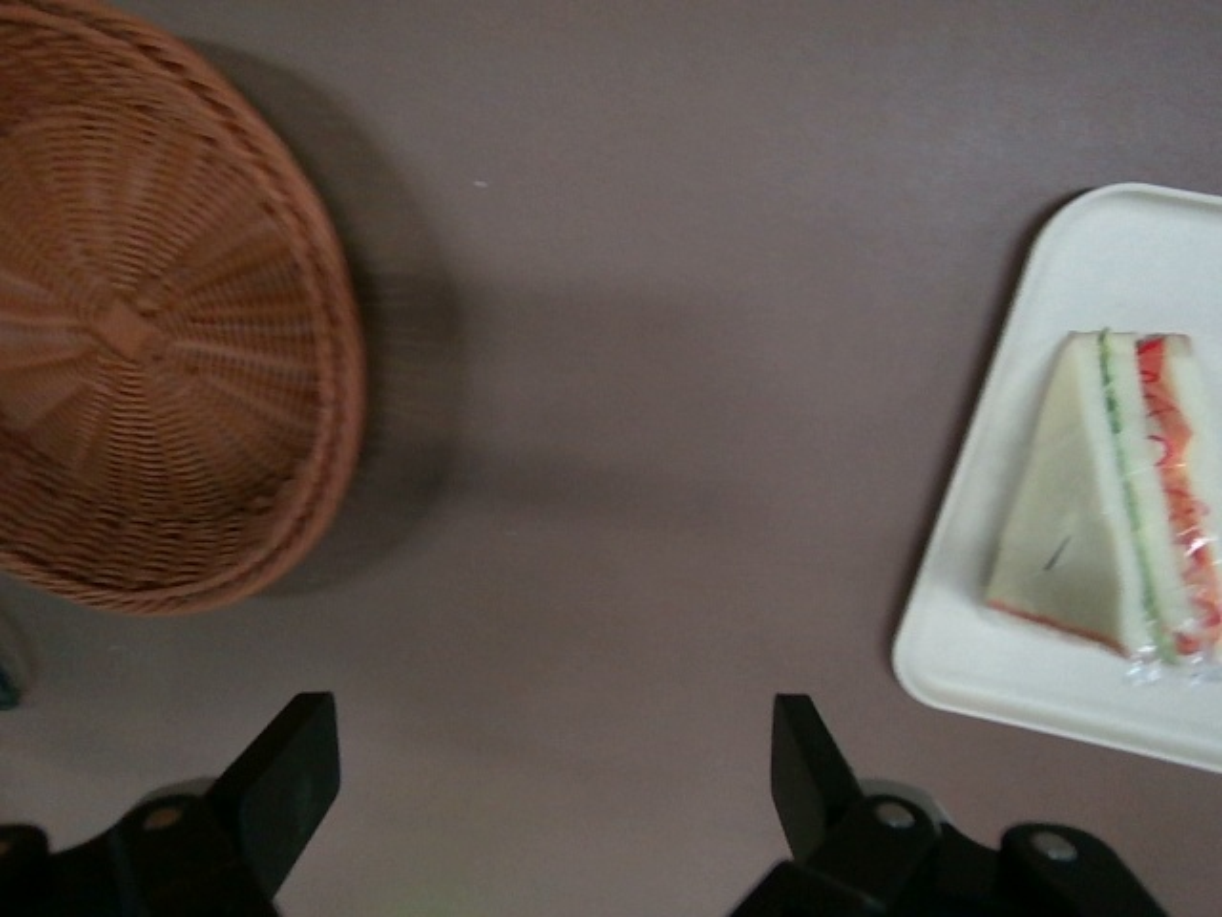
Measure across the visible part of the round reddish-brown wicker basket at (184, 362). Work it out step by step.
Actual size ≈ 26.6 cm
Edges: (182, 44), (182, 610)
Size in pixels = 610 − 44 = 566 px
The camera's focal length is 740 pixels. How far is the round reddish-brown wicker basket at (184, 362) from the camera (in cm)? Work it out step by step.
Depth = focal length × actual size ÷ size in pixels = 740 × 26.6 ÷ 566 = 34.8 cm
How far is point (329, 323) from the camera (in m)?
0.32
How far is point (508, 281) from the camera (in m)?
0.36
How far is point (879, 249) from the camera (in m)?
0.34
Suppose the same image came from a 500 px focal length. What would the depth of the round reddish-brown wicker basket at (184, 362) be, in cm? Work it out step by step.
Depth = focal length × actual size ÷ size in pixels = 500 × 26.6 ÷ 566 = 23.5 cm
